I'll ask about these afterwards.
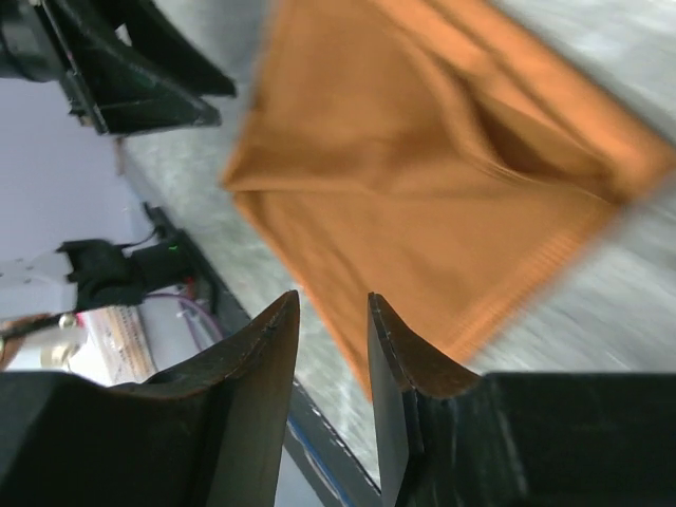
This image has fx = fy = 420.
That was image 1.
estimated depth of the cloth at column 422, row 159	0.23 m
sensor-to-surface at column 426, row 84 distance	0.21 m
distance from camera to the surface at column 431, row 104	0.21 m
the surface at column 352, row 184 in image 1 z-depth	0.27 m
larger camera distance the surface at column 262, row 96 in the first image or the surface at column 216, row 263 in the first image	The surface at column 216, row 263 in the first image
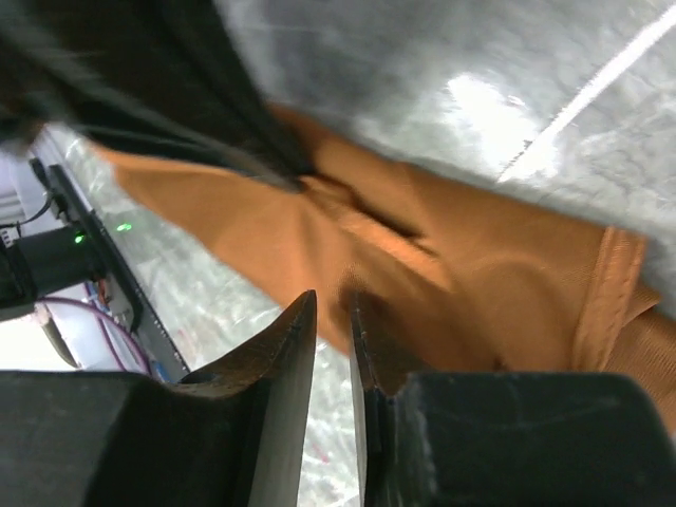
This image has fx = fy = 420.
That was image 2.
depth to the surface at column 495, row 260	0.12 m
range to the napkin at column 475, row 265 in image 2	0.12 m
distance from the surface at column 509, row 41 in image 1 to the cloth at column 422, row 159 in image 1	0.07 m
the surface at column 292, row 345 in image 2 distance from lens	0.09 m
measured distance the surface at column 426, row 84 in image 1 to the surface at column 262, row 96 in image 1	0.16 m
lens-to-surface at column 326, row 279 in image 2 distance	0.17 m
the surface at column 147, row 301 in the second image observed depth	0.40 m
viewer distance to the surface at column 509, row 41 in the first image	0.18 m
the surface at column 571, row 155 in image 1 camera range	0.16 m
